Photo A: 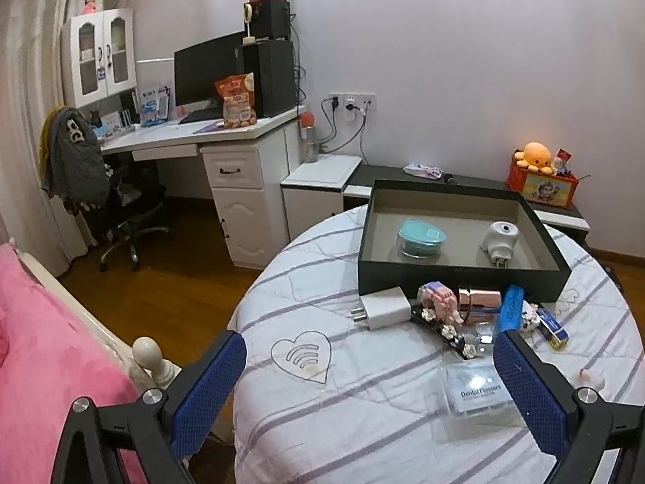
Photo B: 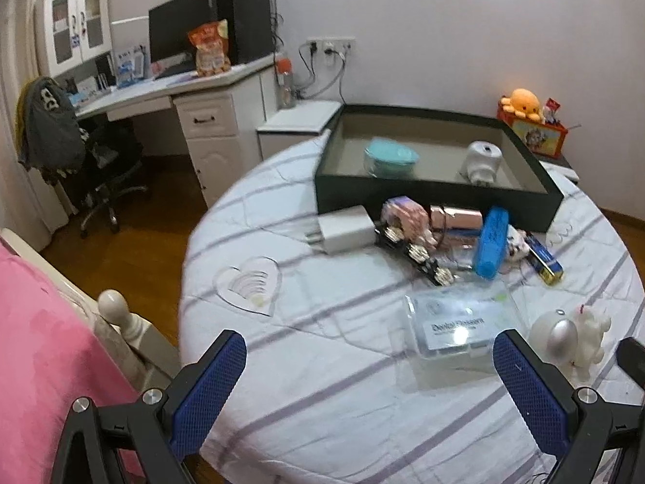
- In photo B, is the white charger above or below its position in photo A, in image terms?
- above
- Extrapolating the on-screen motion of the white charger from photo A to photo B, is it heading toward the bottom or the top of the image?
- the top
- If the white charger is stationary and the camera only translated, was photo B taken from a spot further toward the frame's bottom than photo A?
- yes
